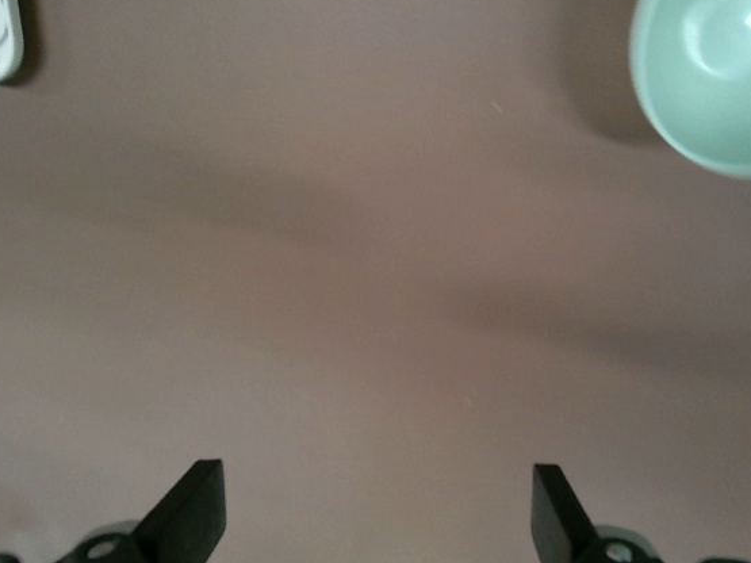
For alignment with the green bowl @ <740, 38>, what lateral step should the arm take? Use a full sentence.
The arm's lateral step to align the jaws with the green bowl @ <740, 38> is 17.1 centimetres to the right.
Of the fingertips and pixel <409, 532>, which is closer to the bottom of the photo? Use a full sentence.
Pixel <409, 532> is closer to the bottom edge than the fingertips.
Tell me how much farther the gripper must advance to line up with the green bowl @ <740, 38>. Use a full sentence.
Projected onto the approach axis, the distance from the fingertips to the green bowl @ <740, 38> comes to 11.1 centimetres.
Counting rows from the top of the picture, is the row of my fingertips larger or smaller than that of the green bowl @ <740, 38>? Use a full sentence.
The row number is larger for the fingertips.
